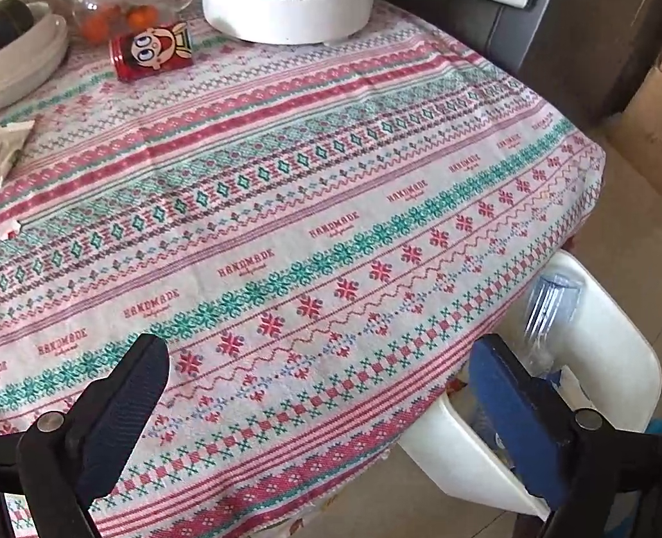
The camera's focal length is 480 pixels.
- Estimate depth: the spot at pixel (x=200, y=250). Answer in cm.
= 27.1
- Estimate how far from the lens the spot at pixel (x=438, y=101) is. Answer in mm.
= 381
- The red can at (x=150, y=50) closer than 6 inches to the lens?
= no
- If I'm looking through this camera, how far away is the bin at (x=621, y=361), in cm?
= 35.7
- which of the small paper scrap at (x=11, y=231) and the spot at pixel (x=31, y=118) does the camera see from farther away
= spot at pixel (x=31, y=118)
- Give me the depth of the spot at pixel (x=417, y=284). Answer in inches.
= 10.9
